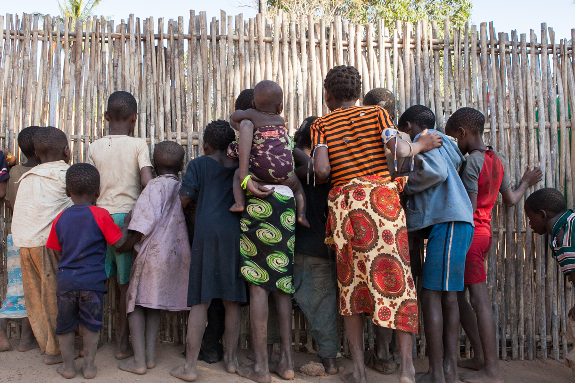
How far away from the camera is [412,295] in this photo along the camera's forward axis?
2.98 meters

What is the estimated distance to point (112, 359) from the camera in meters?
3.55

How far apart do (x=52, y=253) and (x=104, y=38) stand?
2.01m

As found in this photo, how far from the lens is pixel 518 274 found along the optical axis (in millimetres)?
4107

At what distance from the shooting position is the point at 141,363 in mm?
3316

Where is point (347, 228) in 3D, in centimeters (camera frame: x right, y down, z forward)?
(39, 24, 309)

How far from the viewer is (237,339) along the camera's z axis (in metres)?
3.38

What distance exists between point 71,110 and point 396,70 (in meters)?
2.95

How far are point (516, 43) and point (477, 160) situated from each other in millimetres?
1484

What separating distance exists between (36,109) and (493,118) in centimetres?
406

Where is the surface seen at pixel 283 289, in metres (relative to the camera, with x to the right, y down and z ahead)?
(-0.03, 0.68, 3.22)

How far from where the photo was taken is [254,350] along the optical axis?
10.8 feet

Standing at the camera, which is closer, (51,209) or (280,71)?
(51,209)

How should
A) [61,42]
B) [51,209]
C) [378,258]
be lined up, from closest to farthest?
[378,258] → [51,209] → [61,42]

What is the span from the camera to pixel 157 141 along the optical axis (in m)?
4.14

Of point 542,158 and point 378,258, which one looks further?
point 542,158

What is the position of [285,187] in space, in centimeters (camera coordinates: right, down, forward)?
(-1, -3, 329)

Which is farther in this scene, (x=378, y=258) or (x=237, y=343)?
(x=237, y=343)

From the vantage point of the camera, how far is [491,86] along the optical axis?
4293 mm

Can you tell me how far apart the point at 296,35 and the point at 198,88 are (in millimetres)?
1034

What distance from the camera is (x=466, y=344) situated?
4.02m

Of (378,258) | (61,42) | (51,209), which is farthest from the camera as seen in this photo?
(61,42)

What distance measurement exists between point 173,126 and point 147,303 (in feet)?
5.42
